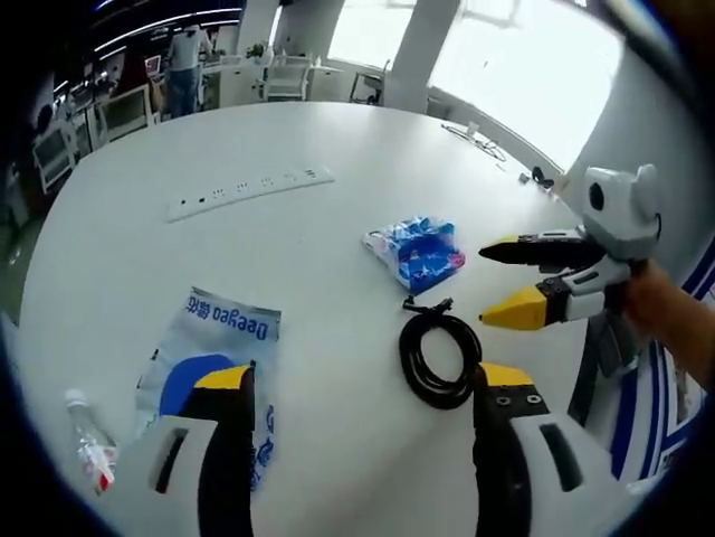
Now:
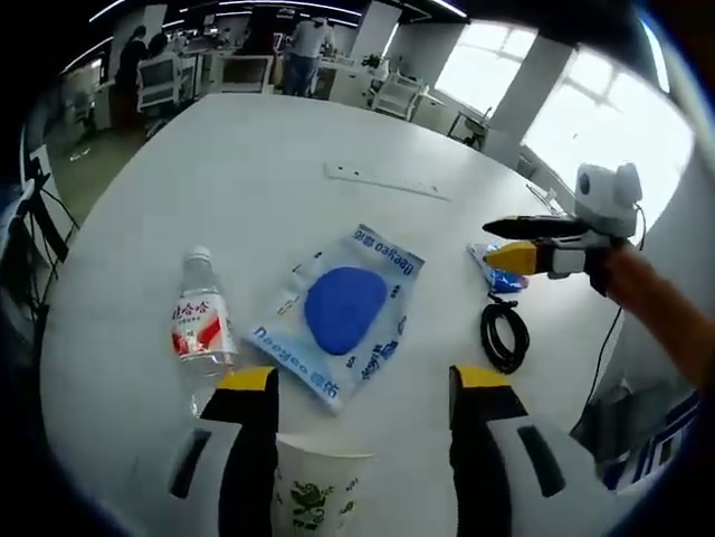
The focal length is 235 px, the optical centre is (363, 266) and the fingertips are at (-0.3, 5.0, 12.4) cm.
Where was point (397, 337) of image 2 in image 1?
[269, 435]
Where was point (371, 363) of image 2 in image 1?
[251, 474]
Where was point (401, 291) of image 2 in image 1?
[258, 368]
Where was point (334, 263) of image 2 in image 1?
[174, 358]
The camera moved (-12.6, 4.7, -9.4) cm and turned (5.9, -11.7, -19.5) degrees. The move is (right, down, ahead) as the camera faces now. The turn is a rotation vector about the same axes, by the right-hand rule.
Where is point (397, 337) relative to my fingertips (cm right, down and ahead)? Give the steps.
Match in image 1: (269, 435)
Lens distortion: too large to triangulate
Estimated depth ≈ 24.2 cm
Right of the camera ≈ 3.6 cm
Down from the camera ≈ 7.6 cm
From the fingertips = (right, down, depth) - fingertips = (3.6, 7.6, 24.2) - (-0.3, 5.0, 12.4) = (3.9, 2.6, 11.8) cm
Would the fingertips close on that exact spot? no
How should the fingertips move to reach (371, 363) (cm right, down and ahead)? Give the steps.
Match in image 1: (251, 474)
Lens distortion: too large to triangulate
Estimated depth ≈ 21.2 cm
Right of the camera ≈ 0.7 cm
Down from the camera ≈ 9.2 cm
From the fingertips = (right, down, depth) - fingertips = (0.7, 9.2, 21.2) - (-0.3, 5.0, 12.4) = (1.0, 4.2, 8.8) cm
Would the fingertips close on that exact spot? no
